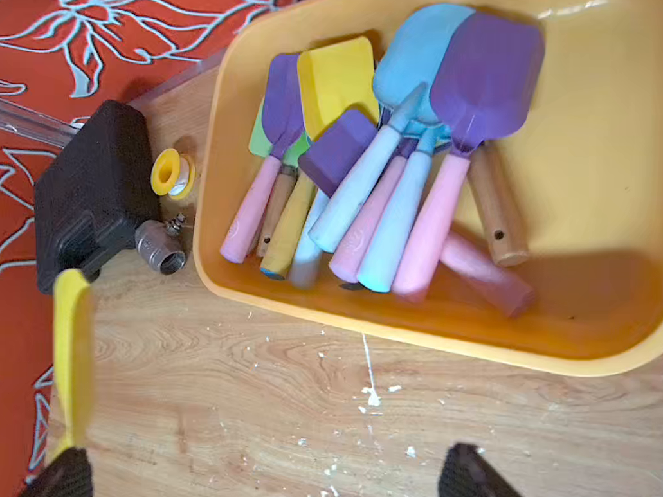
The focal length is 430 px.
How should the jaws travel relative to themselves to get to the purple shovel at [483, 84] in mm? right 147 millimeters / up 35 millimeters / forward 246 millimeters
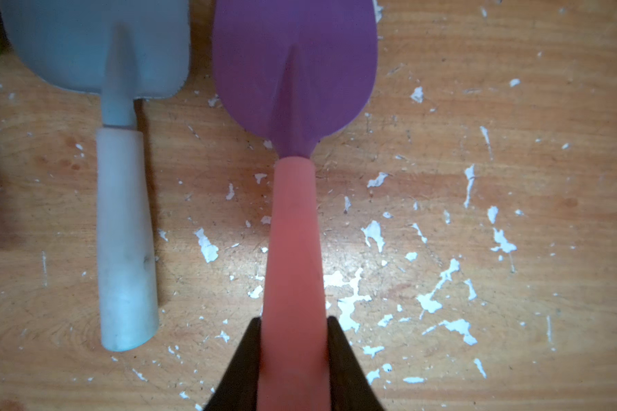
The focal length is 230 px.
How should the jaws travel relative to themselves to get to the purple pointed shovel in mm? right 2 millimeters / up 97 millimeters / forward 60 millimeters
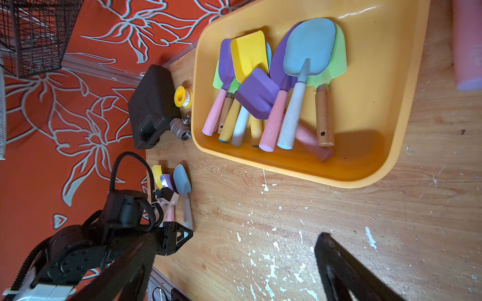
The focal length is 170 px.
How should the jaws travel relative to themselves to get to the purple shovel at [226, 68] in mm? left 24 millimeters / up 66 millimeters / forward 349 millimeters
